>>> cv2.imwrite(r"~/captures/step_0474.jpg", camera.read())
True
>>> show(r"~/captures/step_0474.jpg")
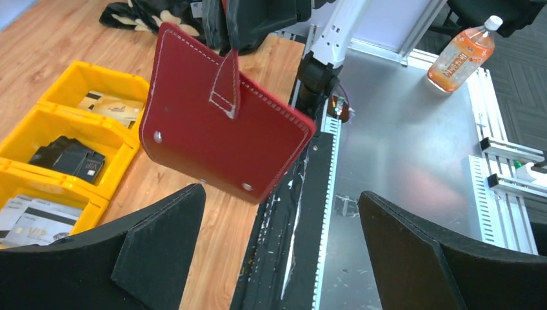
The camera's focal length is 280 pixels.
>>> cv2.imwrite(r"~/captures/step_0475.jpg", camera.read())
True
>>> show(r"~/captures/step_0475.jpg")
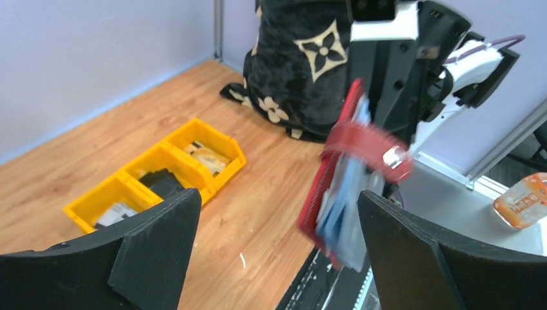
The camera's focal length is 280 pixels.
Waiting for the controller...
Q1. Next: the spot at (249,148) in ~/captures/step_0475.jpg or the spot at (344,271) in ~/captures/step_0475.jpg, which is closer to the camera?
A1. The spot at (344,271) in ~/captures/step_0475.jpg

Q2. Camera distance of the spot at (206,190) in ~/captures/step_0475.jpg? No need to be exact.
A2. Around 25 in

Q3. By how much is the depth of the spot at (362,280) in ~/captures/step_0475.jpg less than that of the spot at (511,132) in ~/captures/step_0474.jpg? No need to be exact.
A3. 55 in

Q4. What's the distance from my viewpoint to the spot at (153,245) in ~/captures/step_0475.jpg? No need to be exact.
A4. Around 4 in

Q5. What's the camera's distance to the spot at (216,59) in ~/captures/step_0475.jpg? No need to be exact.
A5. Around 44 in

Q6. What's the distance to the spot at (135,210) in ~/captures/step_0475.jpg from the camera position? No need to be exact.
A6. Around 24 in

